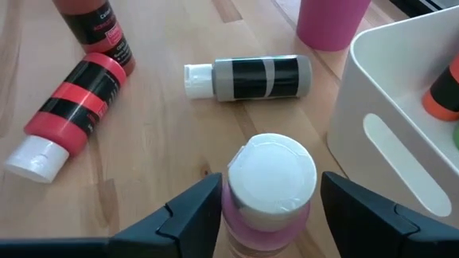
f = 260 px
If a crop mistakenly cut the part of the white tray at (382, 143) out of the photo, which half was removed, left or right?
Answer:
right
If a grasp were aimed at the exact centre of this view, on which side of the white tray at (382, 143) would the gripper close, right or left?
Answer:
left
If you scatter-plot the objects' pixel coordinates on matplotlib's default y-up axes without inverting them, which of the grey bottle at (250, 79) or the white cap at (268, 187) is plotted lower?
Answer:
the grey bottle
